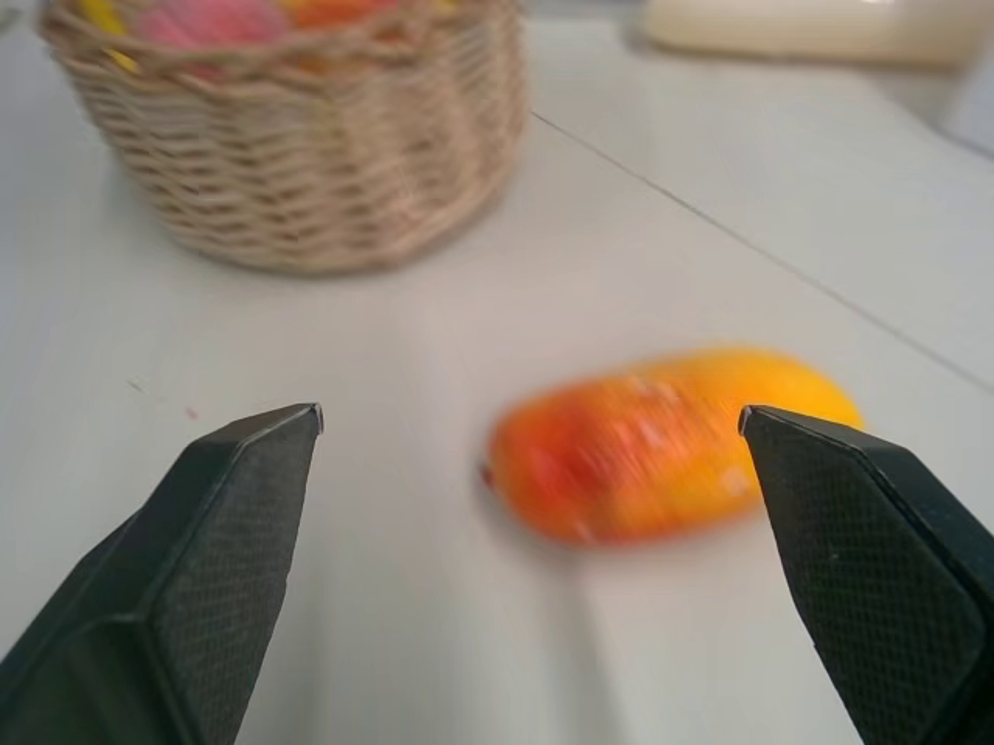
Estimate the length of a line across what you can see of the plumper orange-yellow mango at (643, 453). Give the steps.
Real size ≈ 10.8 cm
Endpoints: (501, 495), (845, 395)
Size in the image = √((845 − 501)² + (495 − 395)²) = 358 px
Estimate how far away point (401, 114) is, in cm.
22.2
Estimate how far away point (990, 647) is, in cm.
5.5
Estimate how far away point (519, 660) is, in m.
0.176
